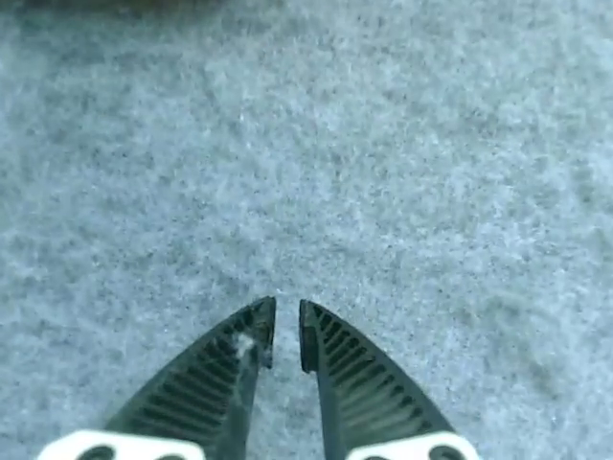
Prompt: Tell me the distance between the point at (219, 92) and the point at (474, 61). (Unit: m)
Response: 0.087 metres

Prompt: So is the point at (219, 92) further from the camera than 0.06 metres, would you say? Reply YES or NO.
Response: YES

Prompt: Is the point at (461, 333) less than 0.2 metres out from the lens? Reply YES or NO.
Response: YES

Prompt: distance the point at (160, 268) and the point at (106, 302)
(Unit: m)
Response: 0.018 metres

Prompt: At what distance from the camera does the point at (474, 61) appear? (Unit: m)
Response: 0.148 metres

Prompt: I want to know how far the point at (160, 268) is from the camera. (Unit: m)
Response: 0.133 metres

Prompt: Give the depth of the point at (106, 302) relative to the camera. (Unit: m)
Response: 0.131 metres

